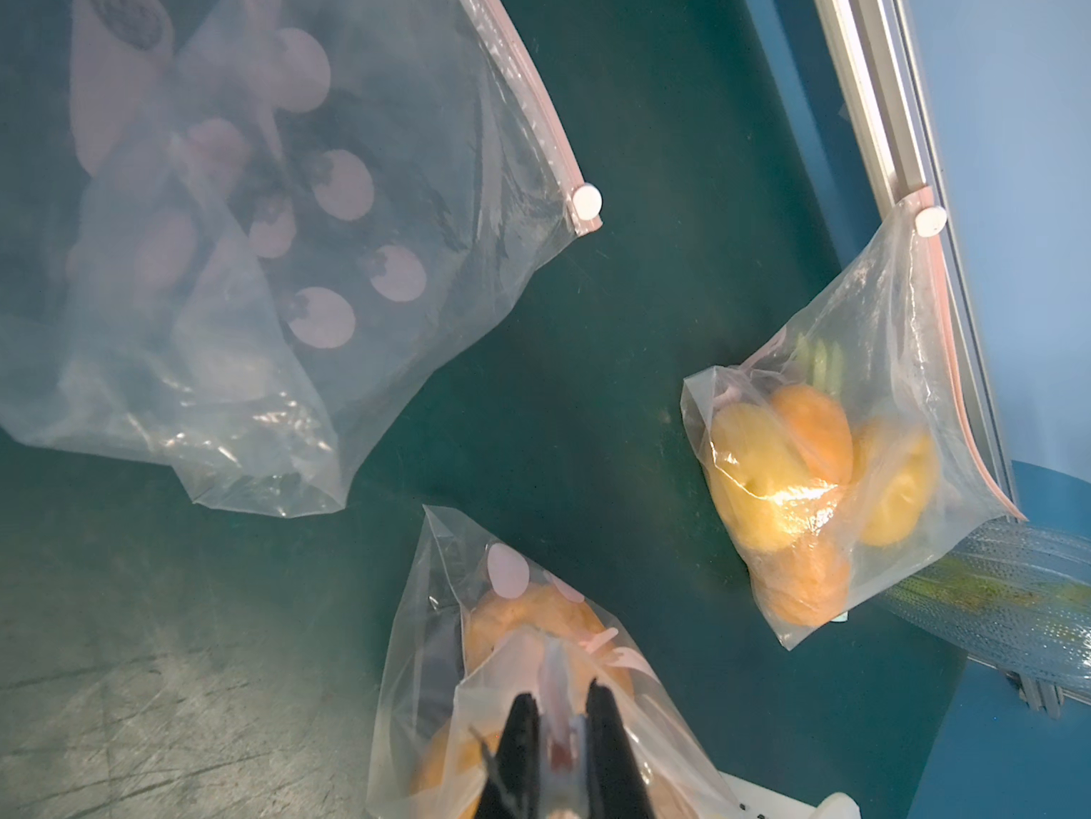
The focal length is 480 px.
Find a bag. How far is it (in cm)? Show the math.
Pixel: (850, 484)
Edge pixels: (795, 315), (936, 558)
Span in the image = √((936 − 795)² + (558 − 315)²) = 281 px
Physical span ≈ 18.3 cm
Distance from the camera = focal length × physical span ÷ span in the image = 480 × 18.3 ÷ 281 = 31.3 cm
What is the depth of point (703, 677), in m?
0.352
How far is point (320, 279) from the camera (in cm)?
19.0
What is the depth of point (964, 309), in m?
0.353
